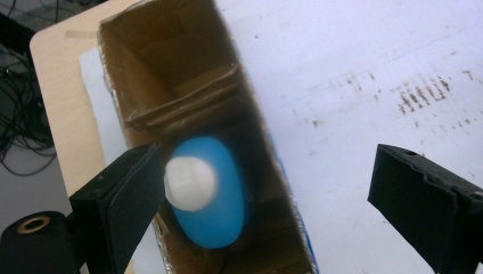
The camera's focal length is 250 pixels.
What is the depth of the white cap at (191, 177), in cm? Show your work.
Physical size ≈ 3.2 cm
Edges: (191, 158), (191, 210)
Size in the image = 210 - 158 = 52 px
Depth = focal length · physical size / size in the image = 250 · 3.2 / 52 = 15.4 cm
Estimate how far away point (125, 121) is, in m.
0.195
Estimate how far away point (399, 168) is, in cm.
8.1
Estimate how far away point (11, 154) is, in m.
1.160
